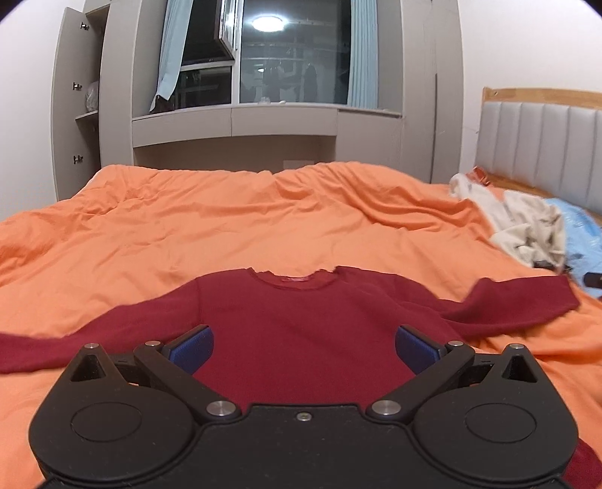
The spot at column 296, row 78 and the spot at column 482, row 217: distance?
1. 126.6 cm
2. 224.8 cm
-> 2. 224.8 cm
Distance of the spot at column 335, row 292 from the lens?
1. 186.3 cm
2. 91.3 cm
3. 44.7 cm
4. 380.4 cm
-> 3. 44.7 cm
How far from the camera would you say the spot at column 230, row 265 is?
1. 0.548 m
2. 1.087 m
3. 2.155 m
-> 1. 0.548 m
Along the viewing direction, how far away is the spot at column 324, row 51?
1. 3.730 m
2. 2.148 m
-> 2. 2.148 m
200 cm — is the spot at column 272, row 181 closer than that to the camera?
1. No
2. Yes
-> 2. Yes
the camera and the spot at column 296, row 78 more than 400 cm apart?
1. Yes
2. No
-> 2. No
